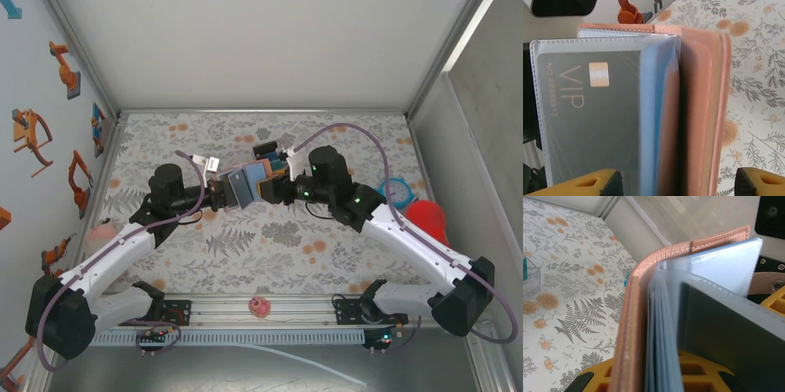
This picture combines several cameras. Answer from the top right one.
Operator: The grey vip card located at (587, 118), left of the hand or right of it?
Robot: To grasp the grey vip card located at (587, 118), the jaws have to slide left.
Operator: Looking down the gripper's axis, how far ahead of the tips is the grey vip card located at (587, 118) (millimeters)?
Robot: For the fingertips to be even with the grey vip card located at (587, 118), the arm must advance 32 millimeters.
